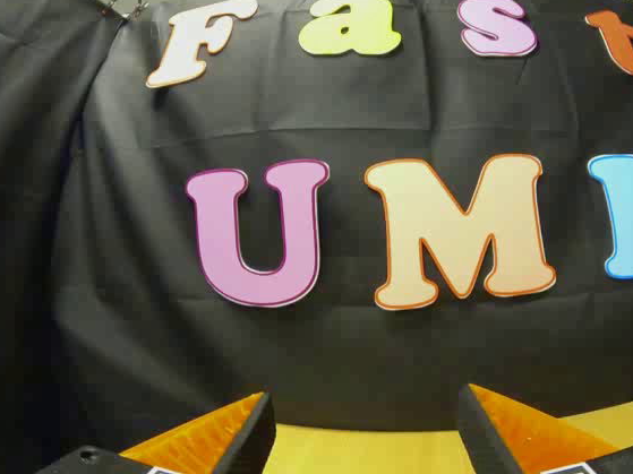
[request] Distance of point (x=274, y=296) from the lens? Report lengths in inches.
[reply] 27 inches
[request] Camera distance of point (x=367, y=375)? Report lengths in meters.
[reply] 0.65 meters
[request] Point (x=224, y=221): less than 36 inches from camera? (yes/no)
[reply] yes
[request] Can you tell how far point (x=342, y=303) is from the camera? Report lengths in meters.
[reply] 0.66 meters
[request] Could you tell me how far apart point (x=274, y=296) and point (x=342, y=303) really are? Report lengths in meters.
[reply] 0.13 meters
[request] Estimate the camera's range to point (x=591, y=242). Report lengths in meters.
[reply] 0.55 meters
